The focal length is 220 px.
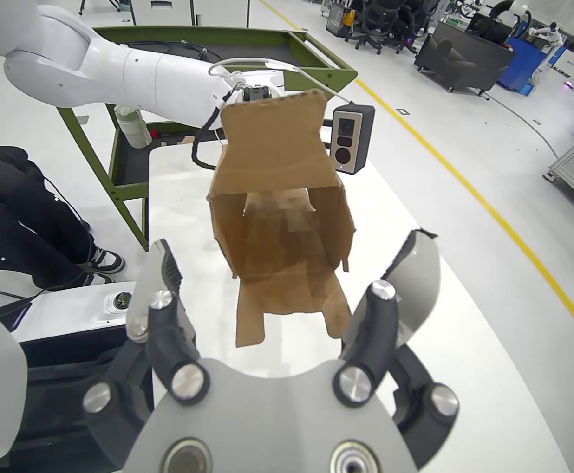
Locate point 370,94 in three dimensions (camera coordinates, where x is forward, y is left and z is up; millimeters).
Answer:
(2532, -946, 1639)

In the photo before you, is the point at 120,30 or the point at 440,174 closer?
the point at 120,30

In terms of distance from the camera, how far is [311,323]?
1.263 ft

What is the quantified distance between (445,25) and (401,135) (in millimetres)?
2577

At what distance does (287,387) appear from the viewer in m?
0.06

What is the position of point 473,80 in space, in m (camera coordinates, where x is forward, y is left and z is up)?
(3.008, -2.671, 2.233)

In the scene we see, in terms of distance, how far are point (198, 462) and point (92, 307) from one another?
71.2 centimetres

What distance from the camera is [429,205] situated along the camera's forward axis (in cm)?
160.1

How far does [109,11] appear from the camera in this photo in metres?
2.76

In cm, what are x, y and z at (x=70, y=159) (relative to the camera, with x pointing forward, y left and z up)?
(126.4, 137.6, 48.5)

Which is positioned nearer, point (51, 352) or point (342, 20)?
point (51, 352)

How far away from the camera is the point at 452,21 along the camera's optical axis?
325.7cm

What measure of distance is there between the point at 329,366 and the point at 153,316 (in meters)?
0.06

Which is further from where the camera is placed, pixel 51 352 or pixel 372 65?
pixel 372 65

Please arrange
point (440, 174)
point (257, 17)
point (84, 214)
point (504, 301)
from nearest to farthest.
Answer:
point (84, 214)
point (504, 301)
point (440, 174)
point (257, 17)

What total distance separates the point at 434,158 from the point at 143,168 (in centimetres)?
224.5

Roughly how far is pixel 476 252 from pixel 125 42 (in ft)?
6.65

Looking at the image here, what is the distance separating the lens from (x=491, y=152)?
7.347 feet

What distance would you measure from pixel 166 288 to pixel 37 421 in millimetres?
709

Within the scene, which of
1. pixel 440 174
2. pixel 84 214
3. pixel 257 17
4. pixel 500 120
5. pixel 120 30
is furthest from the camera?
pixel 257 17

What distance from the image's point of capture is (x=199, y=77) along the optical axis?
268mm

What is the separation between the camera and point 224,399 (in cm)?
5.5

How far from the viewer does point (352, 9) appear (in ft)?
11.83
